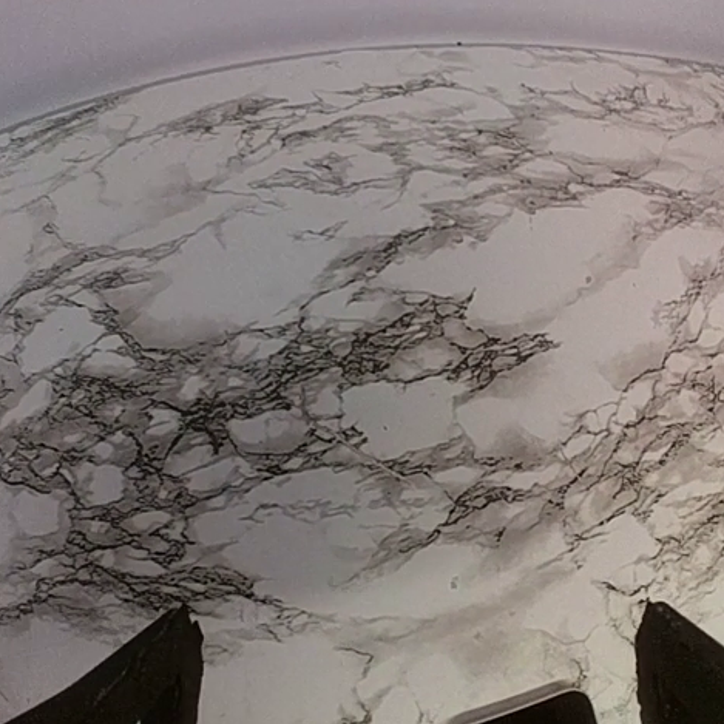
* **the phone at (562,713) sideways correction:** 68 millimeters to the right
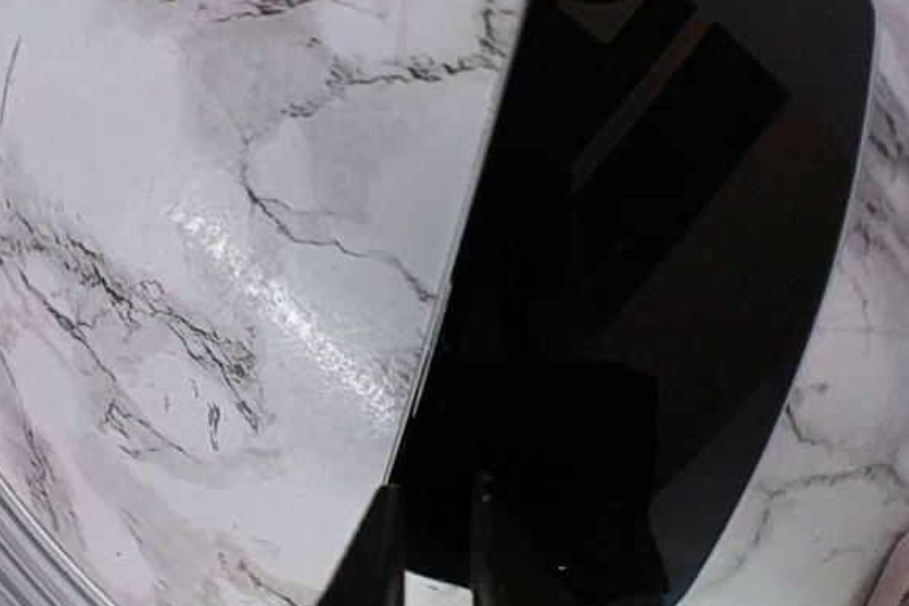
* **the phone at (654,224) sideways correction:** 42 millimeters to the right
